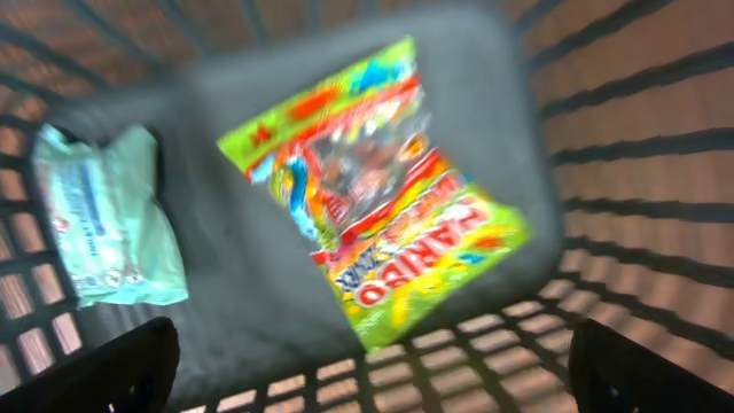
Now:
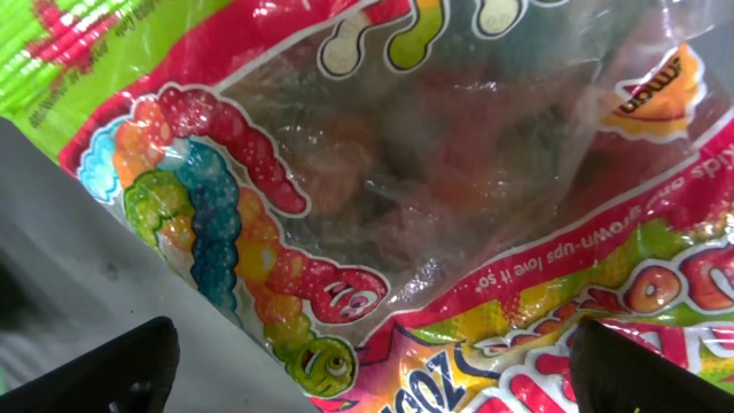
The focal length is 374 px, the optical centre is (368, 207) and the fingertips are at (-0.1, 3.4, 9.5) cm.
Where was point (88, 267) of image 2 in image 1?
[219, 233]
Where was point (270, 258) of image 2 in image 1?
[314, 191]
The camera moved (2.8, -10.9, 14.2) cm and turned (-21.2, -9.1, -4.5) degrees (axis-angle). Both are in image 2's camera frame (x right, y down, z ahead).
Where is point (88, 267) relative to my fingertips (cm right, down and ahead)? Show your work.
In image 1: (219, 233)
Lens distortion: small
With the camera's turn undone = (219, 233) rotated by (21.2, 9.1, 4.5) degrees = (283, 83)
Disparity in x = 283 - 88 = 195 px
Pixels from centre = 283 - 368 = -85 px
Depth = (focal length * move right - pixels from centre * move ahead) / disparity = (374 * 2.8 - (-85) * 14.2) / 195 = (1047.2 - (-1207)) / 195 = 2254.2 / 195 = 11.6 cm
Right of the camera = (x - centre x) * depth / focal length = (88 - 368) * 11.6 / 374 = -8.7 cm
Down from the camera = (y - centre y) * depth / focal length = (267 - 207) * 11.6 / 374 = 1.9 cm
From the fingertips = (right, down, depth) - fingertips = (-8.7, 1.9, 11.6) - (-0.1, 3.4, 9.5) = (-8.6, -1.5, 2.1) cm
Between the fingers? no
